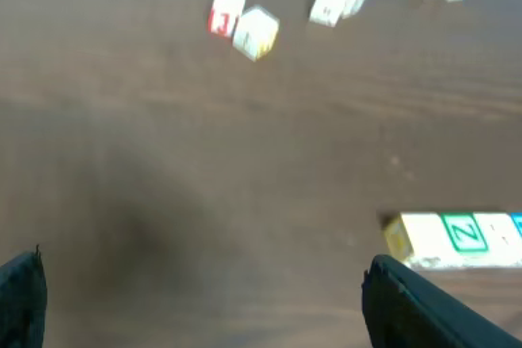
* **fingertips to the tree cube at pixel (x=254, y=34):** 34.8 centimeters
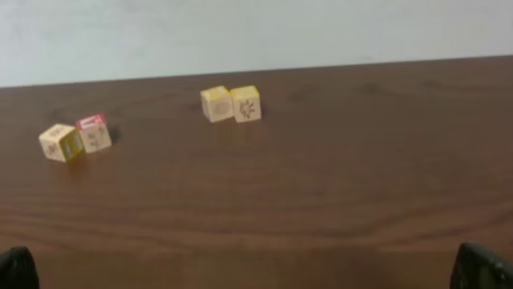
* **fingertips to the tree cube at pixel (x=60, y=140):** 39.3 centimeters
